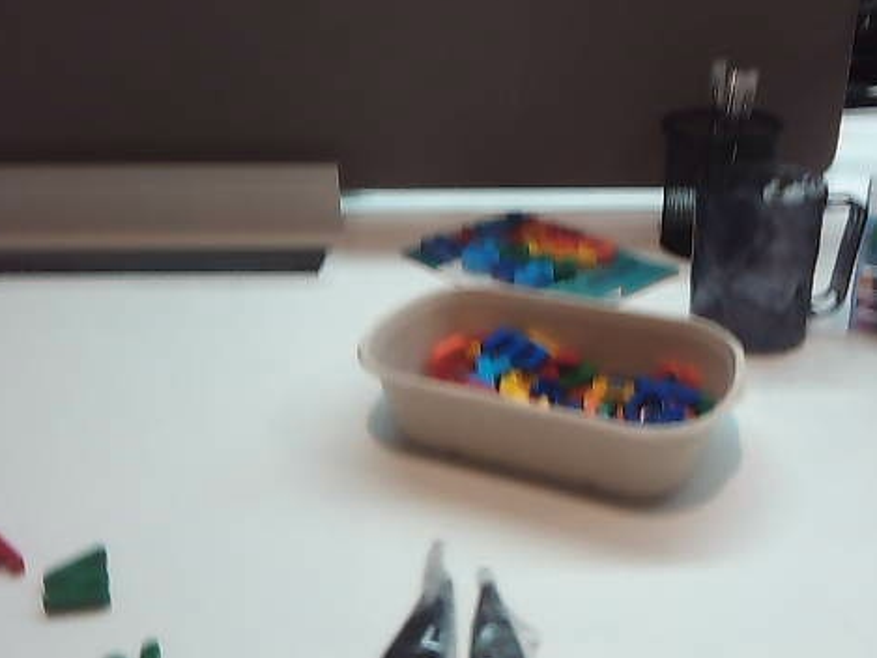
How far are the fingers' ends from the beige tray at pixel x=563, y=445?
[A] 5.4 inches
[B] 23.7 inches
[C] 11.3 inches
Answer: [C]
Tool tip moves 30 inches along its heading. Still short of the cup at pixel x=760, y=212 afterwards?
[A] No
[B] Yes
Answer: [A]
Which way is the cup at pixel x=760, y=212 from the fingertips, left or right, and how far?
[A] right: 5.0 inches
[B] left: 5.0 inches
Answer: [A]
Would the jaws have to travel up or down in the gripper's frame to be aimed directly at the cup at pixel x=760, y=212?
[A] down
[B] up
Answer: [A]
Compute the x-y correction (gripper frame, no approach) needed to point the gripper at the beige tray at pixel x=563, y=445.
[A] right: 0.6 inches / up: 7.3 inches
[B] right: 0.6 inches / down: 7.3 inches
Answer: [B]
